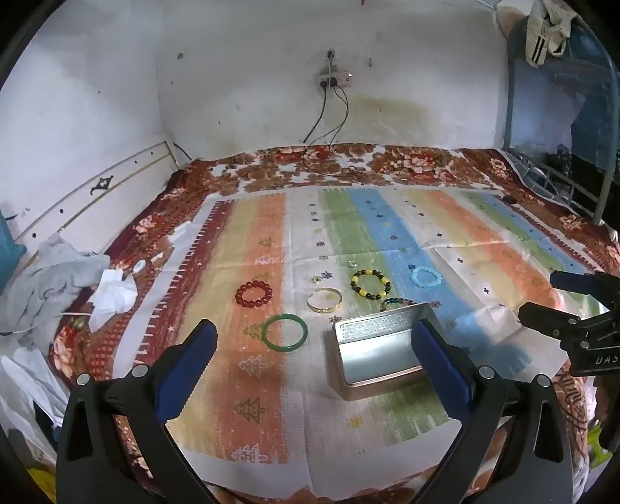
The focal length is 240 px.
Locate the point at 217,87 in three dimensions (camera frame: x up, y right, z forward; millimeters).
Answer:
(911, -526, 975)

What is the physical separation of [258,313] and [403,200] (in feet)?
2.098

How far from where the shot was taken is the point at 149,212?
0.783 metres

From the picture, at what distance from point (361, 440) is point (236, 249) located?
0.501 meters

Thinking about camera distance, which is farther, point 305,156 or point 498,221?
point 305,156

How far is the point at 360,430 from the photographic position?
9.12 inches

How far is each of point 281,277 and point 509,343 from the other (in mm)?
462

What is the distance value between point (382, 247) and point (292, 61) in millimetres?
1082

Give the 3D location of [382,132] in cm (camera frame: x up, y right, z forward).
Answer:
(68.7, 38.2, 116.6)

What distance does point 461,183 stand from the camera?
97.1cm

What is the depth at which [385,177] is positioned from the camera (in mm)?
999

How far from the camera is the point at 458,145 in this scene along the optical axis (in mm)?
1177

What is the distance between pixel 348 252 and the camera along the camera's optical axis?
551mm

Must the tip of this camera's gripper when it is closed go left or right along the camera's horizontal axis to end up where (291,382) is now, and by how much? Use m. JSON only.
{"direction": "left", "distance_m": 0.031}

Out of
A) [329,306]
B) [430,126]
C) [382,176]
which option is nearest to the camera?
[329,306]

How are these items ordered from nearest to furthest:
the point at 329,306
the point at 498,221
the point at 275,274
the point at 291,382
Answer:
the point at 291,382 < the point at 329,306 < the point at 275,274 < the point at 498,221

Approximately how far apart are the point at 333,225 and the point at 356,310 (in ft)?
1.010

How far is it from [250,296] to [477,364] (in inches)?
16.56

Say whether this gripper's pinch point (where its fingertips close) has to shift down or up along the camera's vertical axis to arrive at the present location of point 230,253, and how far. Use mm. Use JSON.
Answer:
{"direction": "up", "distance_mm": 40}

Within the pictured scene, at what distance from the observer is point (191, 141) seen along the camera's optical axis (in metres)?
1.140

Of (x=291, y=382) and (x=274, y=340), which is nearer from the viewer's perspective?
(x=291, y=382)

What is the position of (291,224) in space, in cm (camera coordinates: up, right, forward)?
(8.8, -6.4, 66.9)

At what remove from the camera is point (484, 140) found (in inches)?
44.81

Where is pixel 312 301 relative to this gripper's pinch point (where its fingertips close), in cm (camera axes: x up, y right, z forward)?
(-4.8, -0.2, 29.9)

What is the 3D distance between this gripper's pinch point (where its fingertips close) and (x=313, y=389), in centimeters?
21.7

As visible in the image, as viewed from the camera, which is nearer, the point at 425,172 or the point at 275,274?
the point at 275,274

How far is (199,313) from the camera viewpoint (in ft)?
1.313
